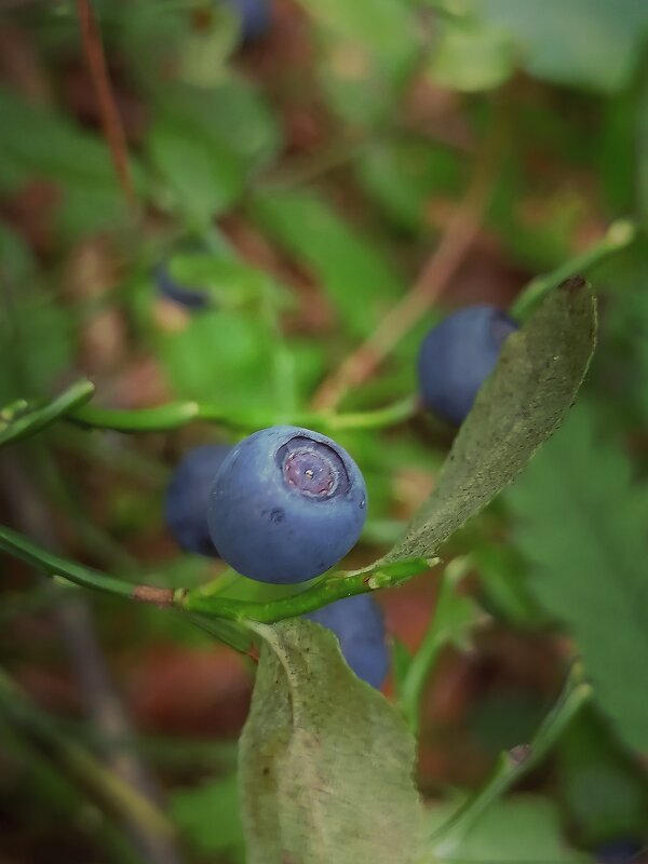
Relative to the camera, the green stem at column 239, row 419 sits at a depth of 9 cm.
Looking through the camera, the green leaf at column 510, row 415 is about 7 cm away.
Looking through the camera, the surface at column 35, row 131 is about 12 cm away.
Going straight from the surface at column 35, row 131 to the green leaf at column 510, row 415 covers 6 cm.
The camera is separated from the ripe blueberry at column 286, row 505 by 7 cm.
